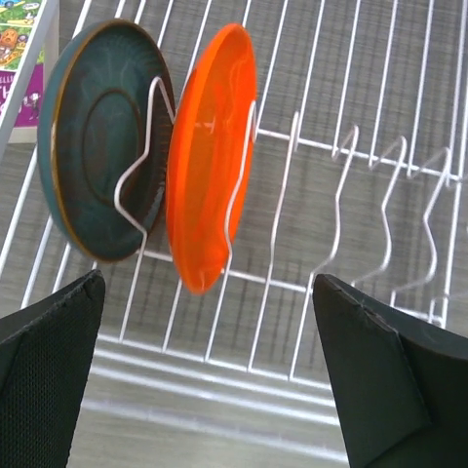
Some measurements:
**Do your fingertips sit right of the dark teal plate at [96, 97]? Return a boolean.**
True

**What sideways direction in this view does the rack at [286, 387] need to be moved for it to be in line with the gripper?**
Left.

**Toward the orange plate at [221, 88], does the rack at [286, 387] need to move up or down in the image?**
Up.

